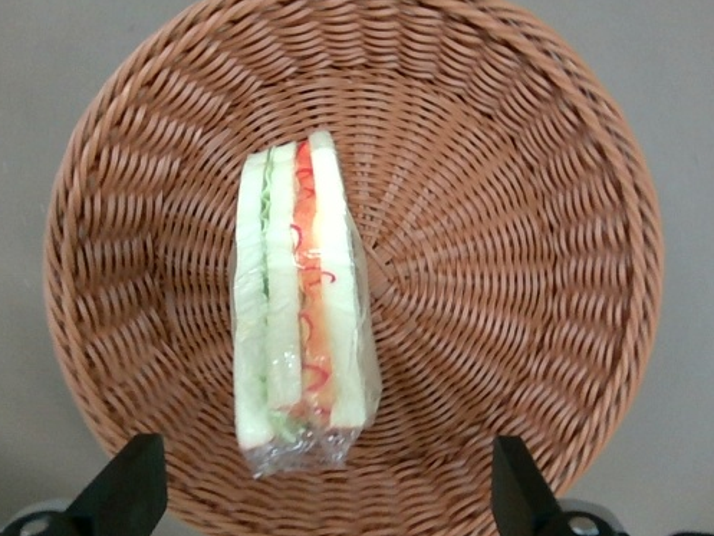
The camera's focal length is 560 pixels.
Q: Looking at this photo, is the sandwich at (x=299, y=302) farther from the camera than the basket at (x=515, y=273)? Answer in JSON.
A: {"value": false}
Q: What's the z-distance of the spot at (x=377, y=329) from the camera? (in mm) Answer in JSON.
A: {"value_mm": 305}
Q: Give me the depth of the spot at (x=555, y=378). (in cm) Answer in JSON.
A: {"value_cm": 30}
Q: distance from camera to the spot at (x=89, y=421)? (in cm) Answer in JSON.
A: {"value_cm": 27}
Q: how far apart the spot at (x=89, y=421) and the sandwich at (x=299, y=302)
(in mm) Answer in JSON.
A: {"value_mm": 136}
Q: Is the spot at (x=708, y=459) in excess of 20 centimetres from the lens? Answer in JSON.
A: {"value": true}
